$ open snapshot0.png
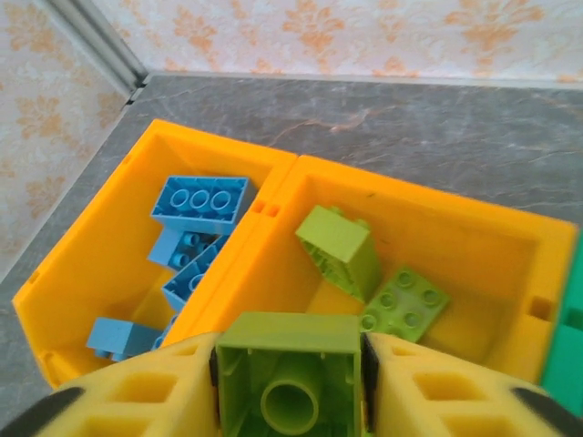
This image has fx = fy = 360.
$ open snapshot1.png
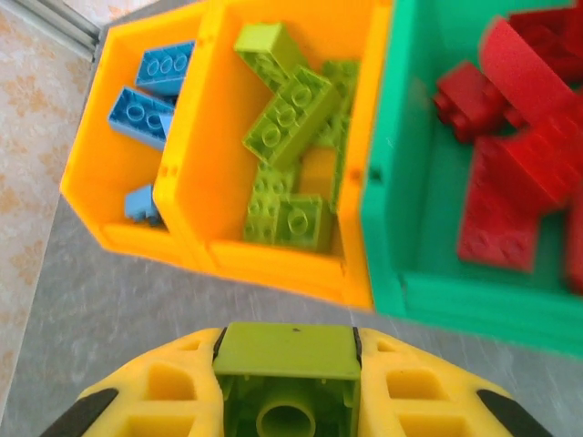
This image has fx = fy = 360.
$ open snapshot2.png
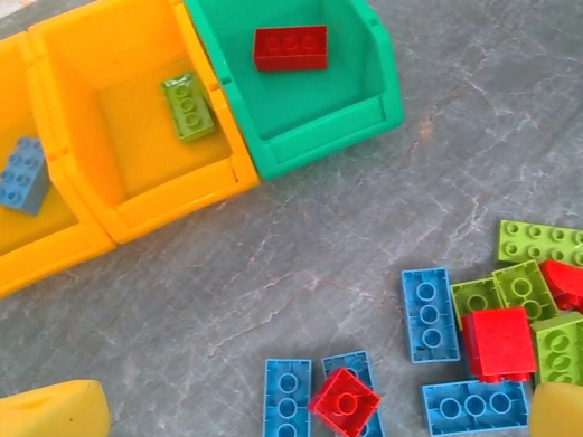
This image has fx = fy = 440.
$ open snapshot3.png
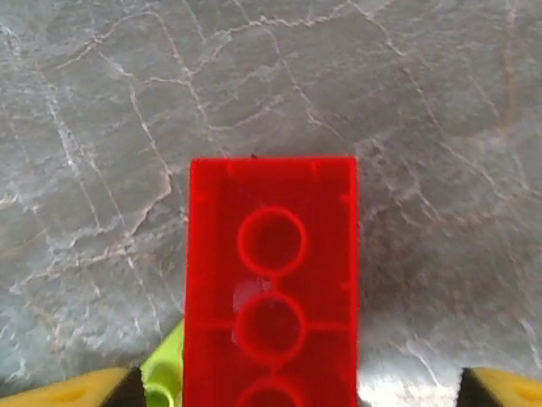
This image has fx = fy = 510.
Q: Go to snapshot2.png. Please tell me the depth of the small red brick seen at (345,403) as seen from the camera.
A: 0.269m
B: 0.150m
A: A
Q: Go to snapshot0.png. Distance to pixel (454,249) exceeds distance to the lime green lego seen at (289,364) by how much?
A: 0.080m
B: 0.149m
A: A
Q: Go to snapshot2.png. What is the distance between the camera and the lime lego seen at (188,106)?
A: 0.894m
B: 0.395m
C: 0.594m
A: B
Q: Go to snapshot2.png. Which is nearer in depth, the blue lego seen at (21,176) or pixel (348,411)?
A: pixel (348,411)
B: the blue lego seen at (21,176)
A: A
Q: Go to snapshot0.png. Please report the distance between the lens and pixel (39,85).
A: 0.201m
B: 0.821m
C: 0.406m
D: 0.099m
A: C
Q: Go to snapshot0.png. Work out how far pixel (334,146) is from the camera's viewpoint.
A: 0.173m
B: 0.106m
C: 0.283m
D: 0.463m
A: C
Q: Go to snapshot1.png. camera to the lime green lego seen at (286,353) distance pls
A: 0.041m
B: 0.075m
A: B
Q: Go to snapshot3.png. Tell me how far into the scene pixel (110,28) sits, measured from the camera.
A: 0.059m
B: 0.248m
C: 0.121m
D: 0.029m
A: C
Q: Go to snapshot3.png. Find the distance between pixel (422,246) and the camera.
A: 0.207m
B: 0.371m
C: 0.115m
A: C
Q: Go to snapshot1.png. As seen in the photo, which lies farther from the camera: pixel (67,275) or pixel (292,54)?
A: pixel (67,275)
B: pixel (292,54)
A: A
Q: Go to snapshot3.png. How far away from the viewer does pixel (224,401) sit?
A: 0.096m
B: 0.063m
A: A
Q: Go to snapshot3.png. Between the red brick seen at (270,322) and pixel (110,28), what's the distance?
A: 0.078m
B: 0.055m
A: A
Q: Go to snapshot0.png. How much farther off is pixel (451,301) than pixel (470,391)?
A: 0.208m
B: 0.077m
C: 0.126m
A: C
